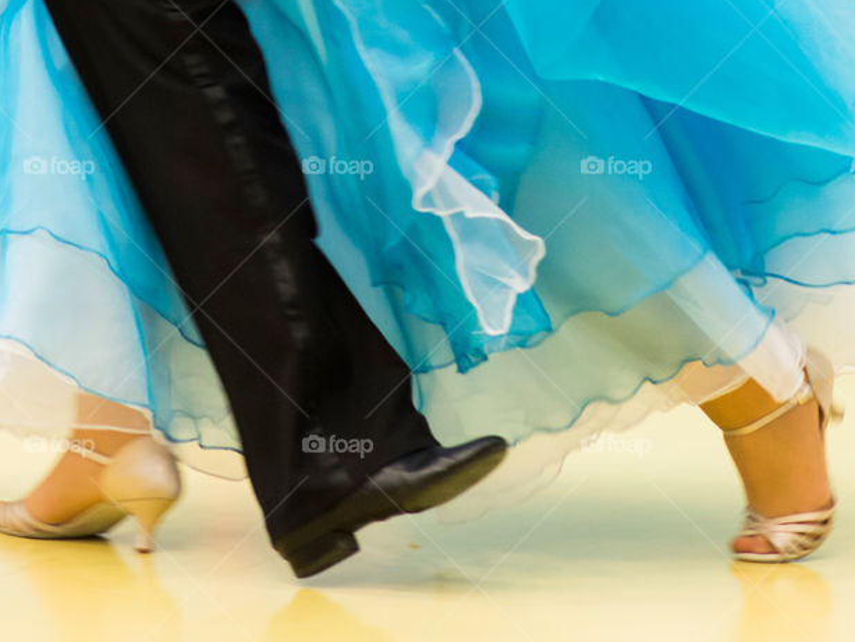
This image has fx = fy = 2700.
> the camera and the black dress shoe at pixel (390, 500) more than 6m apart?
no
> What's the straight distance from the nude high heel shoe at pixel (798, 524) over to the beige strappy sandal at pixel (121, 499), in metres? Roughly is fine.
0.7m
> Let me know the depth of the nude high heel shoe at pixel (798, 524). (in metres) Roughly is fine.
2.9m
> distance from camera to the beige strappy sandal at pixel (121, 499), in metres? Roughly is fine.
2.9m
